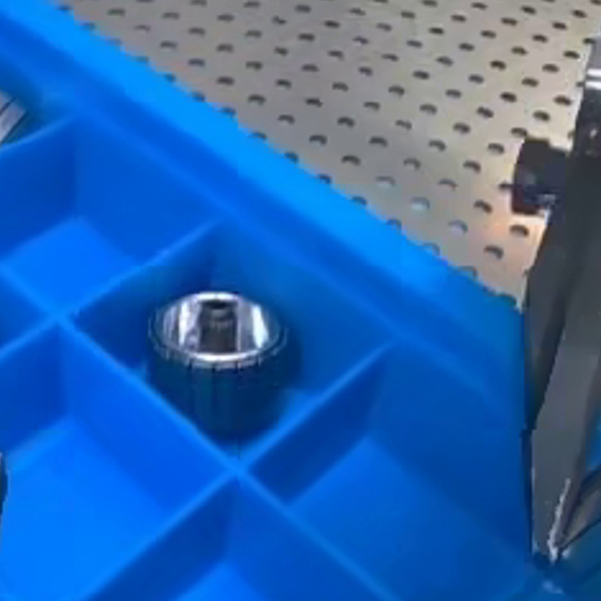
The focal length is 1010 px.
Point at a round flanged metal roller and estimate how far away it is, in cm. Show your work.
Location: (218, 349)
Endpoints: (149, 365), (287, 365)
Apparent size = 287 - 149 = 138 px
Physical size ≈ 3.2 cm
Distance = focal length · physical size / apparent size = 1010 · 3.2 / 138 = 23.4 cm
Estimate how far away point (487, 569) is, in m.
0.222
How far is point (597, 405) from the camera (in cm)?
15.7
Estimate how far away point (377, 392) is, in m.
0.235
